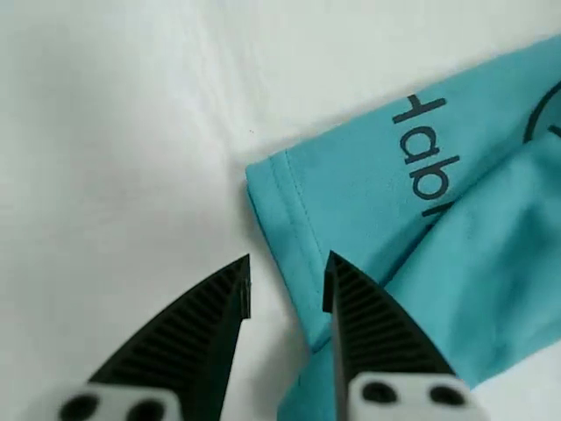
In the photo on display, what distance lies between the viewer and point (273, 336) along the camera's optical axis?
18.6 centimetres

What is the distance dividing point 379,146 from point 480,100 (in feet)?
0.13

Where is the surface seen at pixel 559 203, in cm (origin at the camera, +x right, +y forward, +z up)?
(10.4, 14.7, 0.3)

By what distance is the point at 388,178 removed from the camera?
0.540ft

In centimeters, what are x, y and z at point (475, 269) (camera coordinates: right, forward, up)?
(7.9, 16.0, -2.4)

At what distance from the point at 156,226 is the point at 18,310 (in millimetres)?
99

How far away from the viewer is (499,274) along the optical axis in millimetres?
159

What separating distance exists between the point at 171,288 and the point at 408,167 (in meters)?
0.12

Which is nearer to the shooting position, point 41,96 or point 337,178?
point 337,178

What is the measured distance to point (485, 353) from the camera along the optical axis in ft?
0.53

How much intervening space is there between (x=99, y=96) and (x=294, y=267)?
0.413 feet

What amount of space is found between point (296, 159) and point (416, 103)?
53 millimetres

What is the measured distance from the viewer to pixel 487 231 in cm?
15.6

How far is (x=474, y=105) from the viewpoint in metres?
0.15

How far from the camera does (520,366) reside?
165 mm

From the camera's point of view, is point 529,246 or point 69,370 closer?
point 529,246

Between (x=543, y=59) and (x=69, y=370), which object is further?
(x=69, y=370)

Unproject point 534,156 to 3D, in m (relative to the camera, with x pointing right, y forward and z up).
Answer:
(0.095, 0.149, 0.020)

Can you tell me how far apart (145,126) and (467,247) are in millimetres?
152

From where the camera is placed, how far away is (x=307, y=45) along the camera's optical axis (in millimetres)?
168

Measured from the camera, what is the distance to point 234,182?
18.2 centimetres
